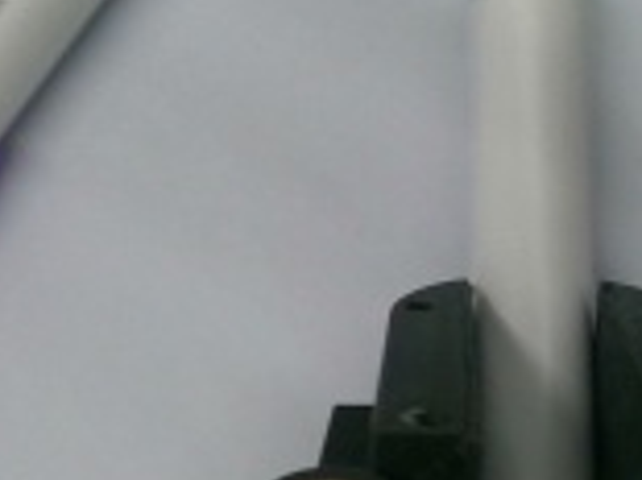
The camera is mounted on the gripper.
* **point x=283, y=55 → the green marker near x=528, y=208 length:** 5.6 cm
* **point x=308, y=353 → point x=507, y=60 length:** 4.6 cm
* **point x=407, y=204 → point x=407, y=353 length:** 4.4 cm
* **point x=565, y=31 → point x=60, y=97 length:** 7.6 cm
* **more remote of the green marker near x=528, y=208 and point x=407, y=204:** Point x=407, y=204
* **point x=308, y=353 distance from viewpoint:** 11.9 cm
